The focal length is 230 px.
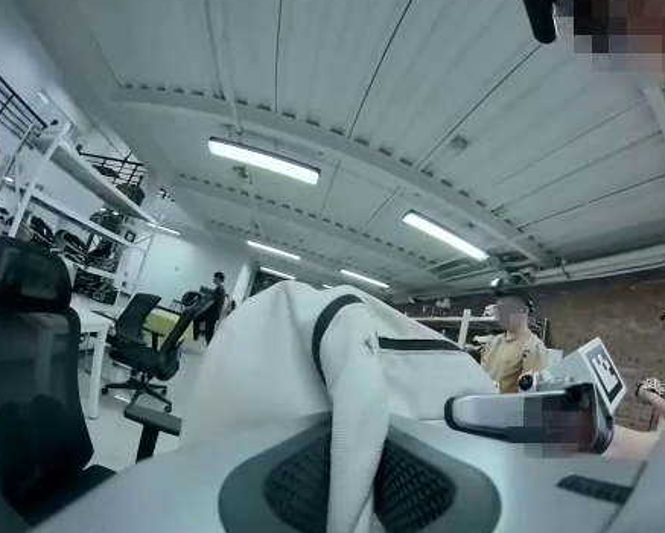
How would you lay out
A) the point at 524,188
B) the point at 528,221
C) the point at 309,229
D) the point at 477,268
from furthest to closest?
the point at 309,229, the point at 477,268, the point at 528,221, the point at 524,188

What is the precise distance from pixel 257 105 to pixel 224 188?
213.8cm

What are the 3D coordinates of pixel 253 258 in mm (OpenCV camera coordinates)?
(-1858, -217, 5335)

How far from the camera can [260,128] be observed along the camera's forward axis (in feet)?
6.688

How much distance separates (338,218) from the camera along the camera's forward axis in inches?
150.43

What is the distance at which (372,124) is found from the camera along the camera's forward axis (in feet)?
6.243

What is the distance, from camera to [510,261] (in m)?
2.957

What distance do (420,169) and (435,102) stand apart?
77.9 cm

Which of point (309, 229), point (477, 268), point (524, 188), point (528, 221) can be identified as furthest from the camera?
point (309, 229)

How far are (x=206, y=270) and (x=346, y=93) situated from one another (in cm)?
476.2

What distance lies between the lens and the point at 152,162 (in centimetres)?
297.1

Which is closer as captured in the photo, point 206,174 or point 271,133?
point 271,133

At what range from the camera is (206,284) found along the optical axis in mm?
5008

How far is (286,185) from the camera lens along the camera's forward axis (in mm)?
3287

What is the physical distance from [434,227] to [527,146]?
1.224m

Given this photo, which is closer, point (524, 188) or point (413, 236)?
point (524, 188)

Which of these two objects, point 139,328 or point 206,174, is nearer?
point 139,328

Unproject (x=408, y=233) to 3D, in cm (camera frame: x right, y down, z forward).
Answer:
(120.0, -53.8, 355.4)

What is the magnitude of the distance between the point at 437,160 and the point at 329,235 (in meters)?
2.376

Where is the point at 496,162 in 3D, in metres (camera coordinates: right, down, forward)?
(1.448, -0.988, 1.735)

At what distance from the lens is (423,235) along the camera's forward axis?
3429mm

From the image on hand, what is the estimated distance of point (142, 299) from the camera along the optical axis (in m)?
2.014

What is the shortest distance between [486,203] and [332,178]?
183.9cm
